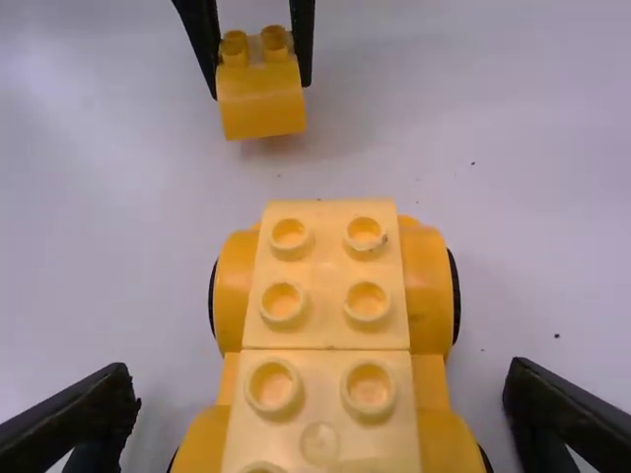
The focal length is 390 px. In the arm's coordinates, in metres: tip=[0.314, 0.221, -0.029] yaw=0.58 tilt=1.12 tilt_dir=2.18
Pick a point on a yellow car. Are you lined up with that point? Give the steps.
Yellow car: at (330, 330)
Going straight down, the gripper lands at: (319, 382)
Gap right in the picture ≈ 0.005 m
Gap up in the picture ≈ 0.002 m
Picture right, in the arm's axes = (cos(yaw), sin(yaw)) = (cos(0.58), sin(0.58)) = (0.836, 0.548)
Picture up, in the arm's axes = (-sin(yaw), cos(yaw)) = (-0.548, 0.836)
Move = gap right · picture right + gap up · picture up = 0.005 · (0.836, 0.548) + 0.002 · (-0.548, 0.836) = (0.003, 0.004) m
Goal = tip + move = (0.314, 0.221) + (0.003, 0.004) = (0.317, 0.225) m
Length of the move = √(0.003² + 0.004²) = 0.005 m
Lined up (within 0.02 m)? 0.005 < 0.02, so yes
